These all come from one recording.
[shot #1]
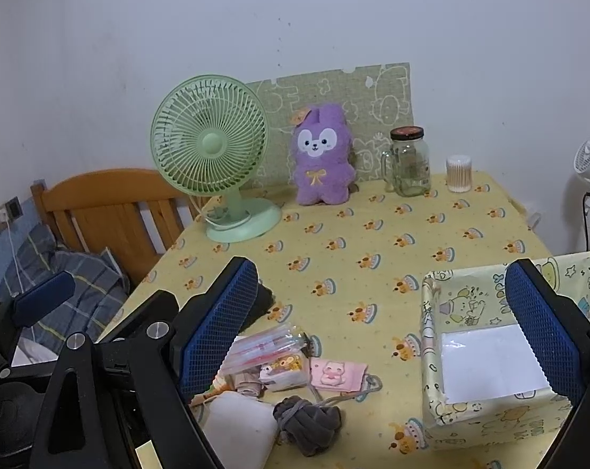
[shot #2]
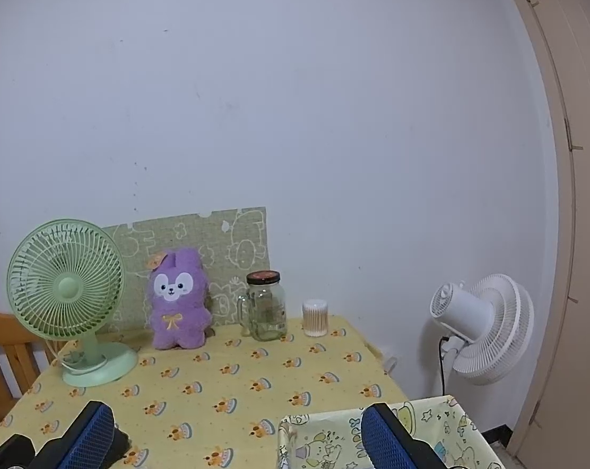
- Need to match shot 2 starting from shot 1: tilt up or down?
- up
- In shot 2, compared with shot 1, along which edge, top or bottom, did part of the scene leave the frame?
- bottom
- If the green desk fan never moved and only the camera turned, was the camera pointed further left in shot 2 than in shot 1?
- no
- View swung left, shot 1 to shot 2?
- no
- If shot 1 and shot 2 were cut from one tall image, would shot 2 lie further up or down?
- up
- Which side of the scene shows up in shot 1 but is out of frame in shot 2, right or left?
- left
